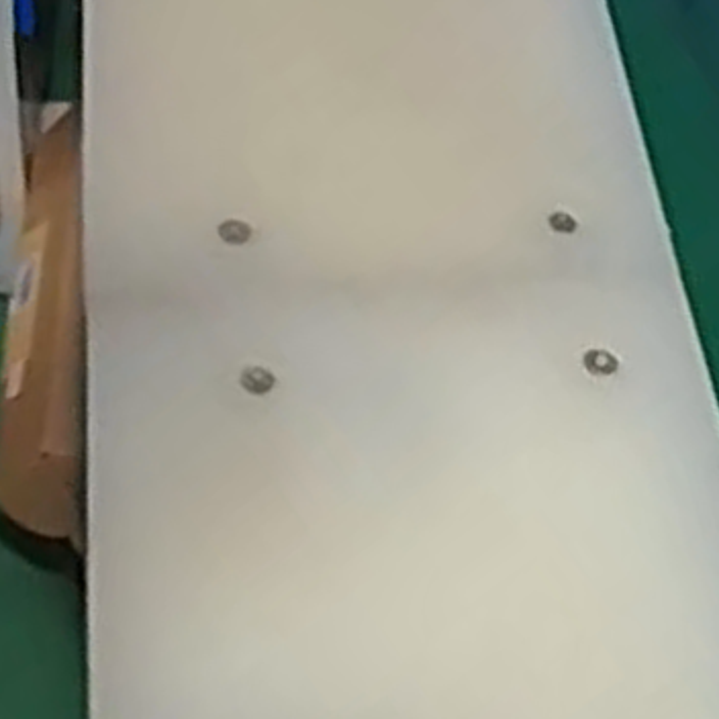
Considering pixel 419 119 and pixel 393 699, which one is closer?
pixel 393 699

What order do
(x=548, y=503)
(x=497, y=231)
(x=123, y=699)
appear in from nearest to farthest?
(x=123, y=699) → (x=548, y=503) → (x=497, y=231)

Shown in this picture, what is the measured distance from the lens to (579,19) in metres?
0.718

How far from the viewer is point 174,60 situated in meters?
0.679

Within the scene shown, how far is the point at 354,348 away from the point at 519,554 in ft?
0.340

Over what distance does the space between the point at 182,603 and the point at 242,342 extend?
4.29 inches

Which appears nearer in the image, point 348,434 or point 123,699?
point 123,699

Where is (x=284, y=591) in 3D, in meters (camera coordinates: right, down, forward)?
(-0.027, 0.082, 0.572)

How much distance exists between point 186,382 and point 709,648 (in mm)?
210

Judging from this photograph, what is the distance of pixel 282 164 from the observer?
26.01 inches

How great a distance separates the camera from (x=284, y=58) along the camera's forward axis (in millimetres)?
685

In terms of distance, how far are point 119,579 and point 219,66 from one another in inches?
9.27

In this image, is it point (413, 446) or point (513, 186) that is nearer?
point (413, 446)

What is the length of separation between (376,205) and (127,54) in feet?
0.426

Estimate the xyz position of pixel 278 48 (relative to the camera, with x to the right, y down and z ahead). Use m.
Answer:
(-0.035, -0.136, 0.688)

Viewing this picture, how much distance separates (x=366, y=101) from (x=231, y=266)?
0.101 meters

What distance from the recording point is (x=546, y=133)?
68.3 centimetres

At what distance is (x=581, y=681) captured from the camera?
1.821 ft

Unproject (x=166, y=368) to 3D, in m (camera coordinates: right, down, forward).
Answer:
(-0.074, 0.004, 0.609)

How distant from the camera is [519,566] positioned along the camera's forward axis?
0.579 m

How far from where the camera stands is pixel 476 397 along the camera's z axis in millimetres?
618

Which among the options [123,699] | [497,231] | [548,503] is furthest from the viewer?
[497,231]

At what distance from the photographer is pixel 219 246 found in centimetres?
64.0
